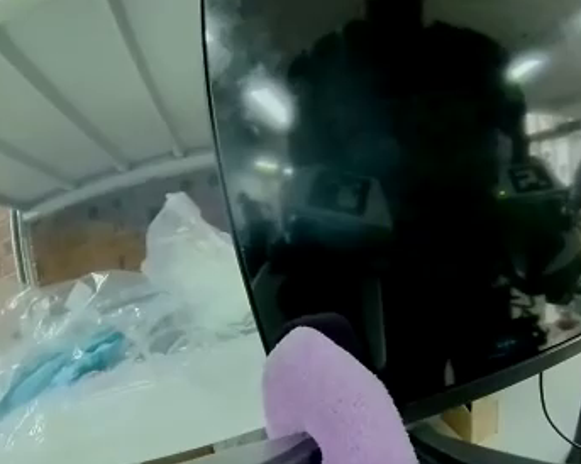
Which is further into the scene, the spot at pixel <475, 427> or the spot at pixel <397, 104>?
spot at pixel <475, 427>
Which is further into the scene, the spot at pixel <361, 220> or the spot at pixel <170, 136>?
spot at pixel <170, 136>
From this vantage point, how far off is the spot at pixel <517, 351>? Answer in centimeters. Digits only.
9
Is the spot at pixel <226, 190> less than 15 centimetres away from where the picture was taken?
yes
